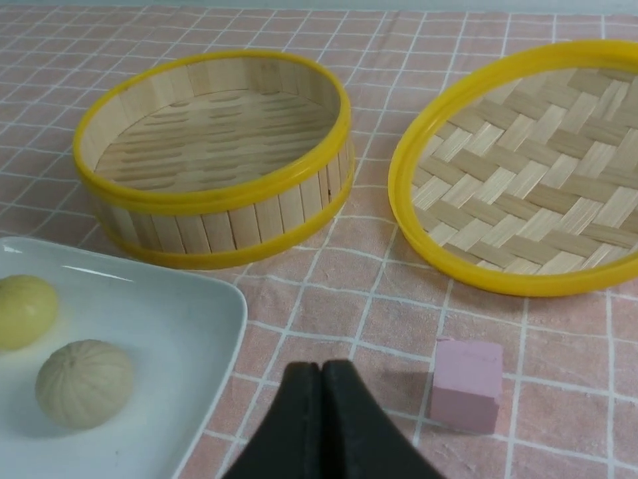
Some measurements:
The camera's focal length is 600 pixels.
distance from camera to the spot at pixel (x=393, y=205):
45.5 centimeters.
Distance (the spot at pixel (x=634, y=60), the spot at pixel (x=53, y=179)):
48.7 centimeters.
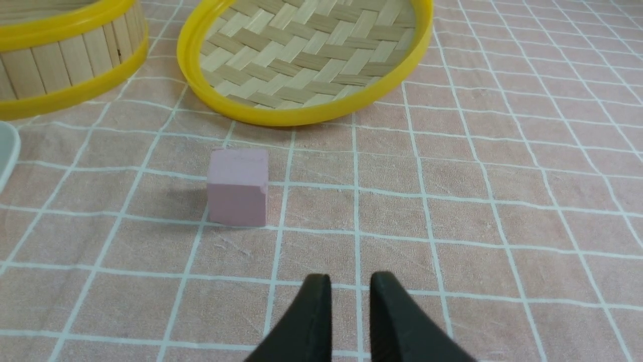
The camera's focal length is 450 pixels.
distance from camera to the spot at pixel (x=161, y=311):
23.6 centimeters.
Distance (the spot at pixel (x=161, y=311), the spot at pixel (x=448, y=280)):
15.9 centimeters.
